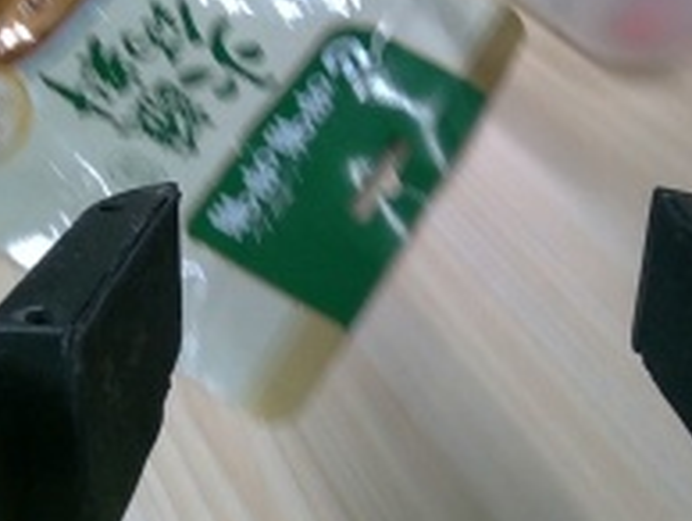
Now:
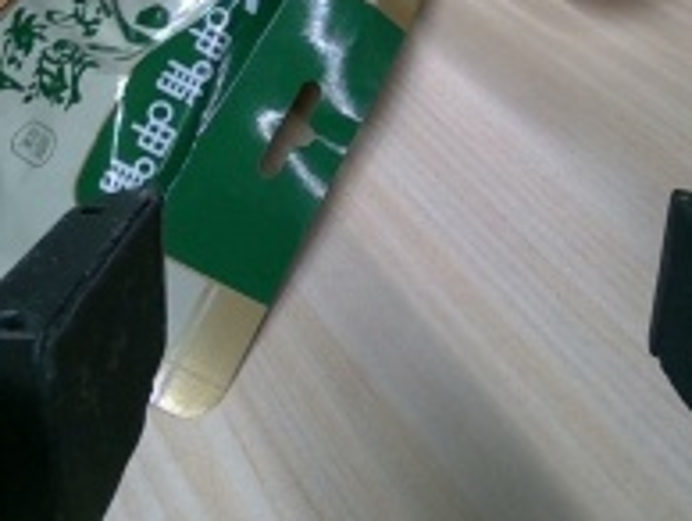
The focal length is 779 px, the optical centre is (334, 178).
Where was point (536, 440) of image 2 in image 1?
[557, 469]
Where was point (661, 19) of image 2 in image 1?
[680, 85]
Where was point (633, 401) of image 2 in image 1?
[646, 436]
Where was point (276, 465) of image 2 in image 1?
[319, 482]
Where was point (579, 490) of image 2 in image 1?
[596, 516]
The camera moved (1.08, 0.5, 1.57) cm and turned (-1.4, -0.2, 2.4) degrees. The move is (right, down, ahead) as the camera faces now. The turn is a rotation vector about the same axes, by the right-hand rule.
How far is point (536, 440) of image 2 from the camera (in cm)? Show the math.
Match in image 1: (557, 469)
Lens distortion: small
Corrected for the turn = (557, 469) rotated by (1.4, 0.2, -2.4) degrees = (570, 438)
Disparity in x = 570 − 536 = 34 px
Pixels from centre = 570 − 334 = 236 px
Depth = (focal length × move right − pixels from centre × move ahead) / disparity = (779 × 1.08 − 236 × 1.57) / 34 = (841.32 − 370.52) / 34 = 470.8 / 34 = 13.8 cm
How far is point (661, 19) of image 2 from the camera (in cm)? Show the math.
Match in image 1: (680, 85)
Lens distortion: small
Corrected for the turn = (680, 85) rotated by (1.4, 0.2, -2.4) degrees = (680, 51)
Disparity in y = 51 − 19 = 32 px
Pixels from centre = 51 − 178 = -127 px
Depth = (focal length × move down − pixels from centre × move ahead) / disparity = (779 × 0.5 − (-127) × 1.57) / 32 = (389.5 − (-199.39)) / 32 = 588.89 / 32 = 18.4 cm
